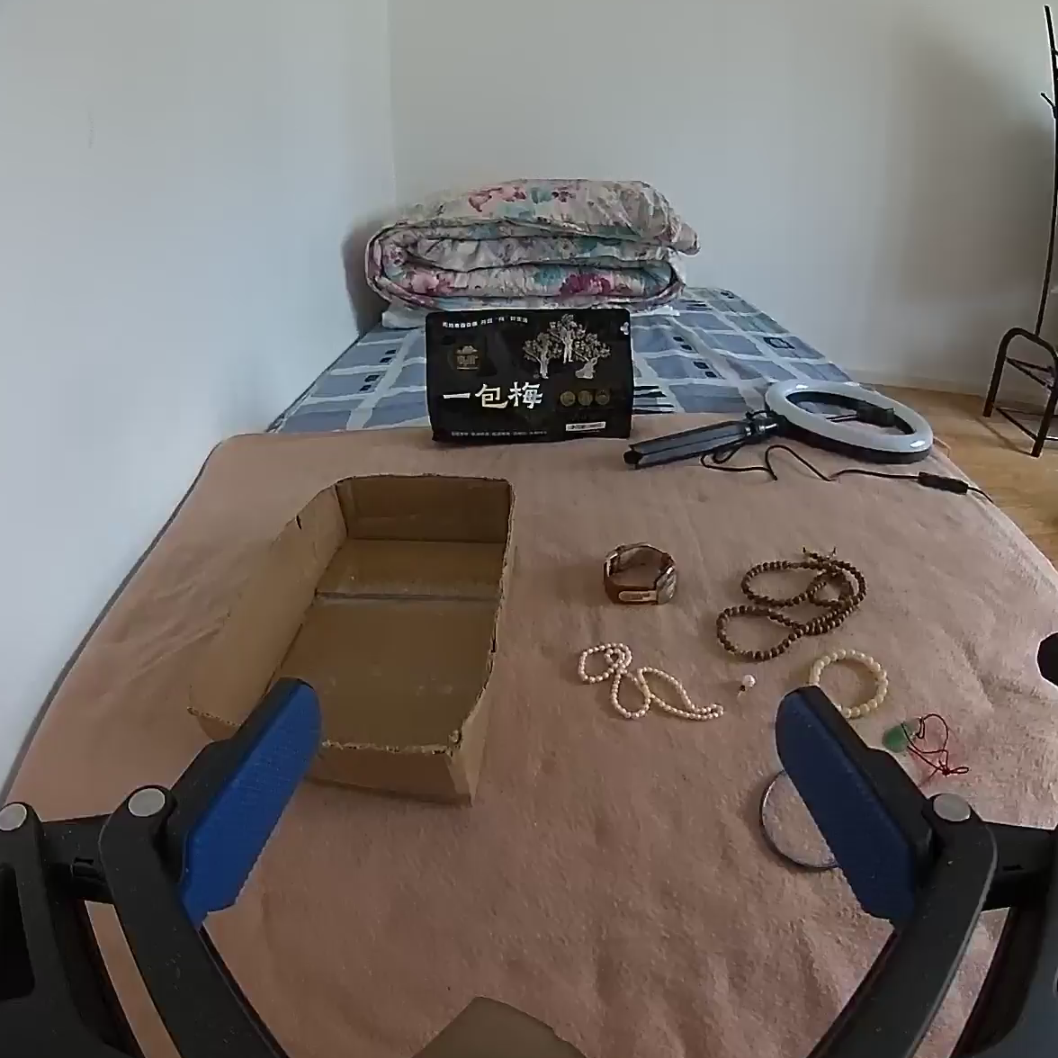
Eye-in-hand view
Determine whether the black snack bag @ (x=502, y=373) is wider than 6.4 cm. Yes
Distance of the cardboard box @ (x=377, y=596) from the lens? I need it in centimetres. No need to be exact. 42
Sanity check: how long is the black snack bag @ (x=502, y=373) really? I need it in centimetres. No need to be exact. 24
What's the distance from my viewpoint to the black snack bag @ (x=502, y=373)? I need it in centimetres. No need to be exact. 61
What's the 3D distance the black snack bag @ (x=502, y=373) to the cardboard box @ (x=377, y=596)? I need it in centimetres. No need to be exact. 31
